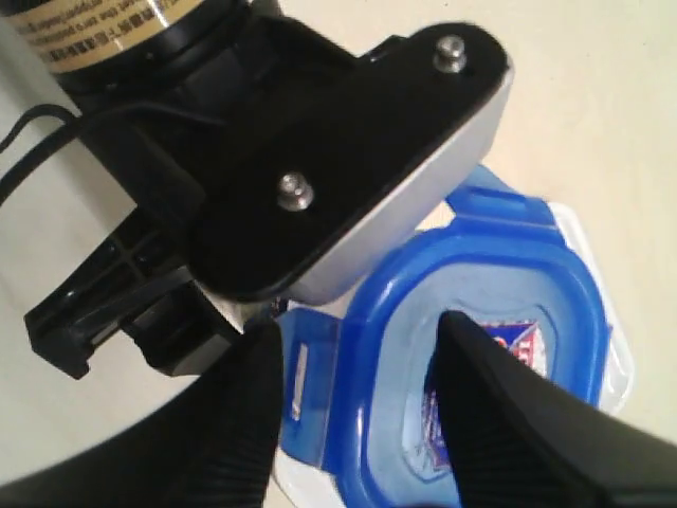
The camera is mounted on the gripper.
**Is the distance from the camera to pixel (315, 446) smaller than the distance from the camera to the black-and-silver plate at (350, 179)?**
no

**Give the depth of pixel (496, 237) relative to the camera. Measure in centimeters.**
12.4cm.

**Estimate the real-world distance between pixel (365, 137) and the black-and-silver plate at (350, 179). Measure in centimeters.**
Approximately 1.0cm.

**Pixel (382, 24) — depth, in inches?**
It's about 11.8in away.

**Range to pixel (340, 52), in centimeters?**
It's roughly 12.1cm from the lens.

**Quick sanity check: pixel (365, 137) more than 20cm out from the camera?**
no

